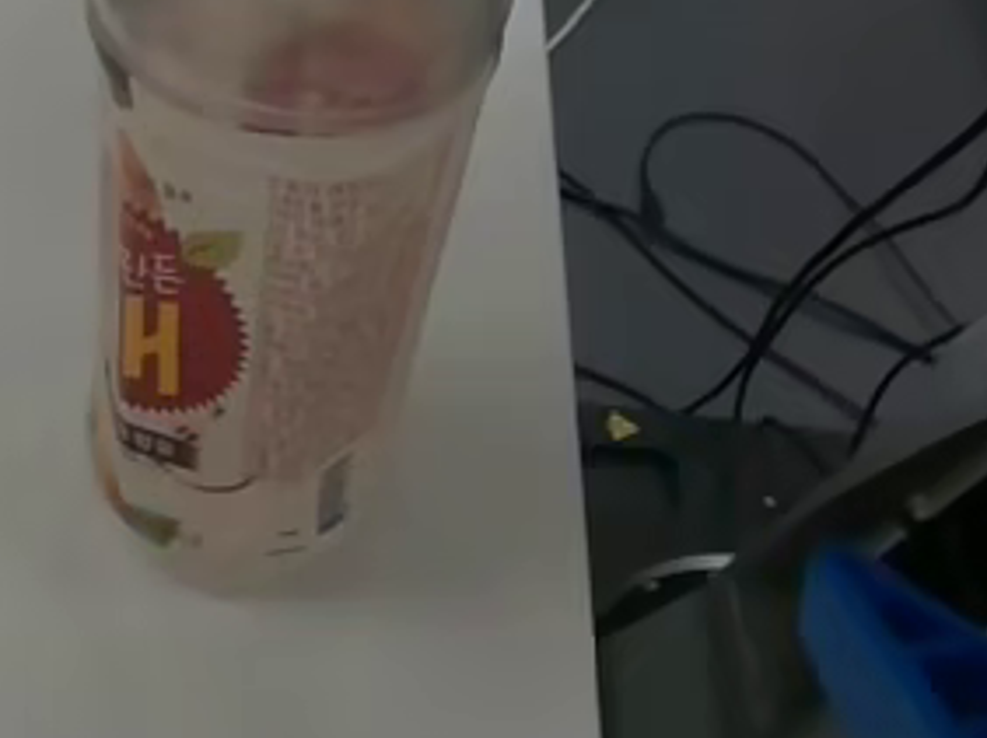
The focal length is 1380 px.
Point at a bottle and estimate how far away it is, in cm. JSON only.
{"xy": [299, 22], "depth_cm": 19.4}
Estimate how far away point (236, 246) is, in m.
0.223
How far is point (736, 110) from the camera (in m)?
1.580
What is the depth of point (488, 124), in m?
0.418
